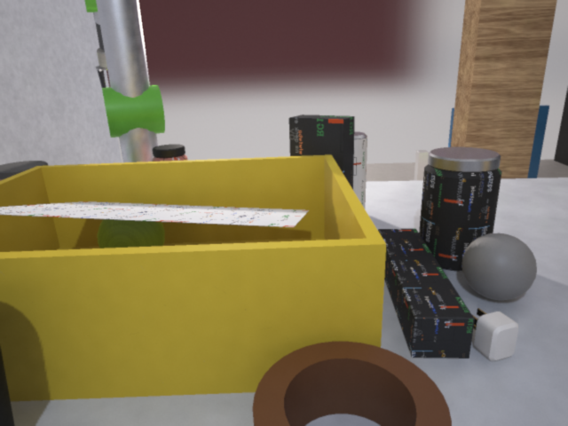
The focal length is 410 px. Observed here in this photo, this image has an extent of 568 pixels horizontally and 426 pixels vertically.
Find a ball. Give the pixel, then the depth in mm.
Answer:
[499, 266], 389 mm

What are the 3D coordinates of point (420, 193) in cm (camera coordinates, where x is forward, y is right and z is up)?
(78.0, 26.0, 3.8)

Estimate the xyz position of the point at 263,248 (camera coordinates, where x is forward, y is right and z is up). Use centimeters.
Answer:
(27.4, -1.4, -2.4)

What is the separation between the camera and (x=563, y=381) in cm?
31.3

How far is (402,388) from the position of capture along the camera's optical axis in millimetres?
253

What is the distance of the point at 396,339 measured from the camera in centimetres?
36.8

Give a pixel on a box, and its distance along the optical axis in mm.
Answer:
(425, 298), 356 mm

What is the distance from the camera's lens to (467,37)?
1.70m

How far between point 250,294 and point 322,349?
0.06m

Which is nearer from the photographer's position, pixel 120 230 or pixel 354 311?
pixel 354 311

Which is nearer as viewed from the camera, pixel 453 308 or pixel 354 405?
pixel 354 405

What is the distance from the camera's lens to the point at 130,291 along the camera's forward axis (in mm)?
283

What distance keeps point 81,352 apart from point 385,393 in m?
0.22

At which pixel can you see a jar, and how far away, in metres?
(458, 201), 0.451 metres

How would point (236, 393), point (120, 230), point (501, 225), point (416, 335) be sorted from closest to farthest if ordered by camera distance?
point (236, 393) → point (416, 335) → point (120, 230) → point (501, 225)

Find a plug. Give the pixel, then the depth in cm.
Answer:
(495, 335), 32.5 cm

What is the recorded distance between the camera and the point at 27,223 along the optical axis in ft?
1.68

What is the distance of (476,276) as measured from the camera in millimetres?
405

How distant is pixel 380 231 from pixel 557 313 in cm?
19.7

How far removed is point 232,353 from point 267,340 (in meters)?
0.03

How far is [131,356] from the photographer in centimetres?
30.1
